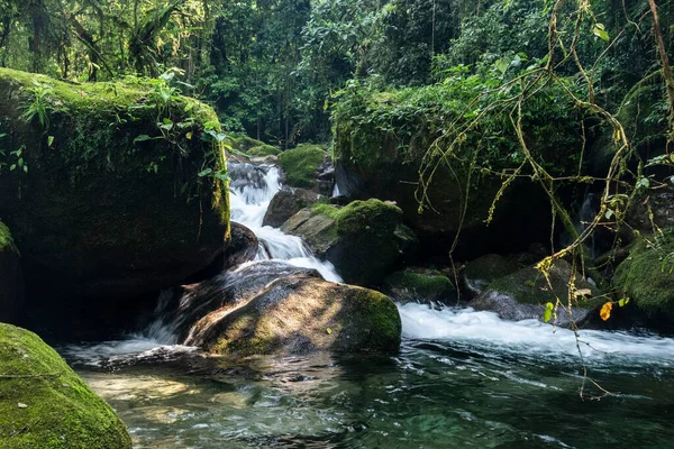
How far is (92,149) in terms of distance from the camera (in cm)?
612

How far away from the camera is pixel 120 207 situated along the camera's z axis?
20.9 feet

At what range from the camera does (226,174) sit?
6.80 metres

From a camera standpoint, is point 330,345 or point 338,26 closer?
point 330,345

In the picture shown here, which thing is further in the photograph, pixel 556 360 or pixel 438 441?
pixel 556 360

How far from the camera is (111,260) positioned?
21.9 feet

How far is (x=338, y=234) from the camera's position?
9.43 meters

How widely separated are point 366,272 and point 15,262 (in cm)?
557

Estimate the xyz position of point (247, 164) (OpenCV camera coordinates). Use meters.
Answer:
(-2.68, -1.80, 15.02)

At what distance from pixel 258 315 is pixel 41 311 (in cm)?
352

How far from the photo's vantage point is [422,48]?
13930 mm

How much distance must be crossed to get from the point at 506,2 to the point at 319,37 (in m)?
7.62

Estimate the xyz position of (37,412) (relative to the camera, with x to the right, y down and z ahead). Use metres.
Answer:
(-1.47, 0.92, 2.46)

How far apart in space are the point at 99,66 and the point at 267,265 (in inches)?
176

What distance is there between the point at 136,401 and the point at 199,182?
10.7ft

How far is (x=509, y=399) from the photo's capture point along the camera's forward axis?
4391 mm

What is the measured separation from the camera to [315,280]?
22.2 feet

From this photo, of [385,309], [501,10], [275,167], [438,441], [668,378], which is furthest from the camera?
[275,167]

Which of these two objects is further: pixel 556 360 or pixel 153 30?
pixel 153 30

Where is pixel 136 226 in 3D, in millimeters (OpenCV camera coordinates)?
(-2609, 22, 6512)

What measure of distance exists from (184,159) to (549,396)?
5.05 meters

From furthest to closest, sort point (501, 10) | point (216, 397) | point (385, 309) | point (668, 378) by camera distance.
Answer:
point (501, 10)
point (385, 309)
point (668, 378)
point (216, 397)

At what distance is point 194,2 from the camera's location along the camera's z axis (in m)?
9.43
